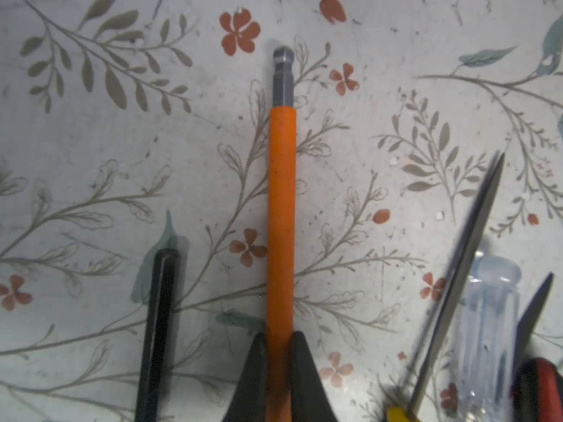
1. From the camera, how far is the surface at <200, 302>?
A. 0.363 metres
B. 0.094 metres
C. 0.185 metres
B
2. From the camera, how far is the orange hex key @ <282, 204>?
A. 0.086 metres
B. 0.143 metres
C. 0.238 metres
A
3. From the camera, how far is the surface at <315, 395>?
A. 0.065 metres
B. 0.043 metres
A
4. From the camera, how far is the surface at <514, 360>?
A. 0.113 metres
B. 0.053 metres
A
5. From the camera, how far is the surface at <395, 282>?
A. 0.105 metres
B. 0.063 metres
A
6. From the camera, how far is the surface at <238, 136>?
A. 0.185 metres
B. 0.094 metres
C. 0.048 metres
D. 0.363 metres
B
